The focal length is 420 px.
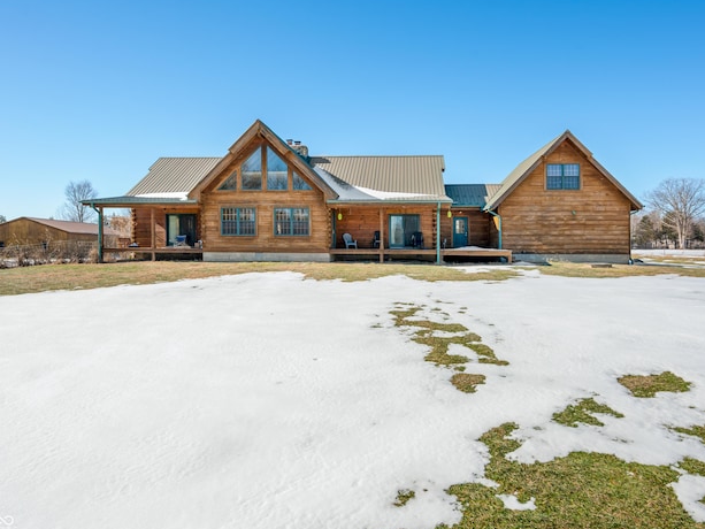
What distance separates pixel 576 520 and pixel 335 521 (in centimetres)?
120

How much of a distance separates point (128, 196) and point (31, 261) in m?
5.16

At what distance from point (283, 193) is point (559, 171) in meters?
13.3

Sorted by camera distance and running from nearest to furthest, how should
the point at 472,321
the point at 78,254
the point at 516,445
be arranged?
the point at 516,445, the point at 472,321, the point at 78,254

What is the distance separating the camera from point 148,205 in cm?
1952

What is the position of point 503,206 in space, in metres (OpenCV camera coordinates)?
(7.34, -2.84, 20.60)

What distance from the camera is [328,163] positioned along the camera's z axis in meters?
24.1

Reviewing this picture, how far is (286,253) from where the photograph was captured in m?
19.6

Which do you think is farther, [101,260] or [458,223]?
[458,223]

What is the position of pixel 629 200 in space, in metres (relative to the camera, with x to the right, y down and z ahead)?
(13.06, -3.02, 19.97)

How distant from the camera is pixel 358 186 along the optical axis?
21.9 meters

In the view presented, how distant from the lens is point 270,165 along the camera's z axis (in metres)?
19.5

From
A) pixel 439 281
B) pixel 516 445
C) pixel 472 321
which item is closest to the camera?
pixel 516 445

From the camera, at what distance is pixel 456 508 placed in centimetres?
221

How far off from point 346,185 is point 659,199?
6202 cm

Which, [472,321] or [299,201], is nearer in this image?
[472,321]

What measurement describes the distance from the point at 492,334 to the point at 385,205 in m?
14.0

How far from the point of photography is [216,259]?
64.9ft

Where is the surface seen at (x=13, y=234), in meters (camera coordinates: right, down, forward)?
(-32.29, -2.92, 39.94)

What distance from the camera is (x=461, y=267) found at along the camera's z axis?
1711cm

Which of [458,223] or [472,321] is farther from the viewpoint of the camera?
[458,223]

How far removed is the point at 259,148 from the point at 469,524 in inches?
752

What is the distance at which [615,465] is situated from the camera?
2.58 m
